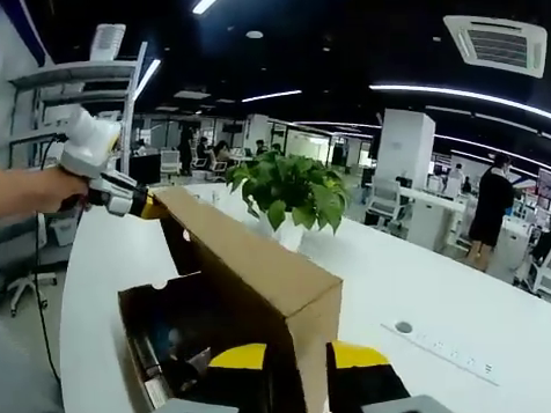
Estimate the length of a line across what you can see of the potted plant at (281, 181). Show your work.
Real size ≈ 28.6 cm
Edges: (257, 157), (325, 225)
Apparent size = √((325 - 257)² + (225 - 157)²) = 96 px
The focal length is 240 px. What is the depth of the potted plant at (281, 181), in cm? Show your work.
Distance from the camera = focal length · real size / apparent size = 240 · 28.6 / 96 = 71.5 cm
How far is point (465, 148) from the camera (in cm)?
493.2
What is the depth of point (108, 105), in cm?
248.8
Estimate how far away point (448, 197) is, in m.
4.50
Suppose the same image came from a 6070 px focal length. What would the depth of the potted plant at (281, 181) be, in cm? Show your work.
Distance from the camera = focal length · real size / apparent size = 6070 · 28.6 / 96 = 1808.4 cm
